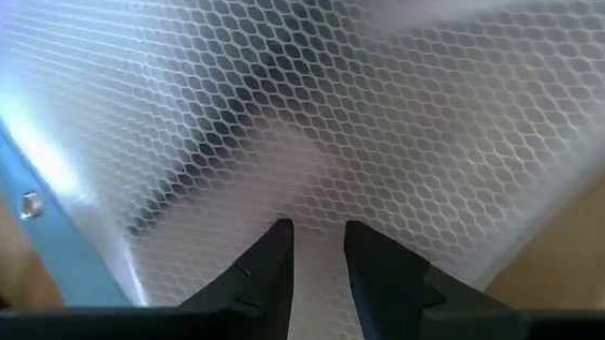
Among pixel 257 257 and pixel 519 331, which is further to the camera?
pixel 257 257

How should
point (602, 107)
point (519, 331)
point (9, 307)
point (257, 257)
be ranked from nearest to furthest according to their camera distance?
point (519, 331)
point (257, 257)
point (602, 107)
point (9, 307)

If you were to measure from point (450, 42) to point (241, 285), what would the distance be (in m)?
0.096

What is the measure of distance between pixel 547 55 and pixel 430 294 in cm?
8.3

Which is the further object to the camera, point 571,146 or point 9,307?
point 9,307

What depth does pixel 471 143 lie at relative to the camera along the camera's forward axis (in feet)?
0.357

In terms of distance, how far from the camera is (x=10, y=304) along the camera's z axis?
0.596 feet

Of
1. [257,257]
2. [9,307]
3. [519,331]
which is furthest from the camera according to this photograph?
[9,307]

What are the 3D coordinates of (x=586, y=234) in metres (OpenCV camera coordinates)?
(0.079, 0.018, 0.100)

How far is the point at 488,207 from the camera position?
106 mm

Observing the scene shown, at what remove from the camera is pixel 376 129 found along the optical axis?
116 millimetres

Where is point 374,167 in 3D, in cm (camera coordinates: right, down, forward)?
(2.4, -0.1, 11.7)

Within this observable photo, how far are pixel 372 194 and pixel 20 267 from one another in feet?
0.636

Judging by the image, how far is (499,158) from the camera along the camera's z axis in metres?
0.106

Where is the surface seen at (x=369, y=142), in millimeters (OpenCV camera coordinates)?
(22, -9, 117)

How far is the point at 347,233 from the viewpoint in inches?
3.99

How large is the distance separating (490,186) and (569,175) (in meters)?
0.020

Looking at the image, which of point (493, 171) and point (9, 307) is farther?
point (9, 307)

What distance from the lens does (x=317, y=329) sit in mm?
121

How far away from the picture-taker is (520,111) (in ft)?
0.342

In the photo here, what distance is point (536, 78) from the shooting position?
103mm

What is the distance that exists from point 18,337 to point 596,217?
0.421 ft

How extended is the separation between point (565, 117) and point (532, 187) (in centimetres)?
2.1
